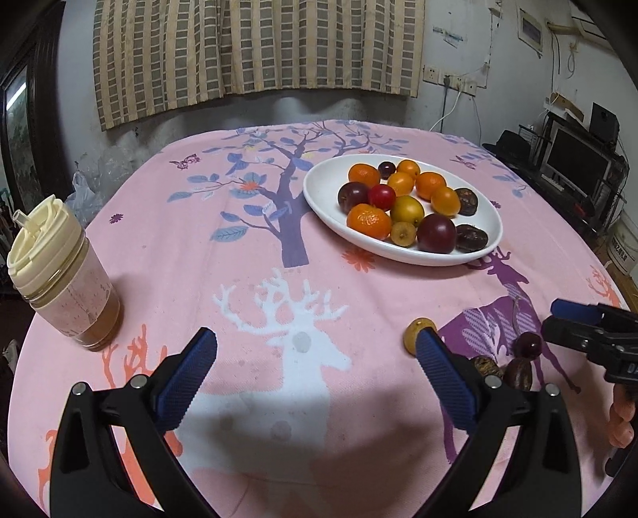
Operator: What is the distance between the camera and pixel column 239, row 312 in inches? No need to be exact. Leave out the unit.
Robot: 7
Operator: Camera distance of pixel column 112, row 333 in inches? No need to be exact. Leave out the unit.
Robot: 6
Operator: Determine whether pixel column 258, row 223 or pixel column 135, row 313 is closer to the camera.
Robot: pixel column 135, row 313
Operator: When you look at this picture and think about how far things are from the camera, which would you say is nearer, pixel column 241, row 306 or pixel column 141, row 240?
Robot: pixel column 241, row 306
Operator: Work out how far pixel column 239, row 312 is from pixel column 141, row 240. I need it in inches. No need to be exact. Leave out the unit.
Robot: 7
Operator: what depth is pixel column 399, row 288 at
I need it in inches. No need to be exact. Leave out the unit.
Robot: 8
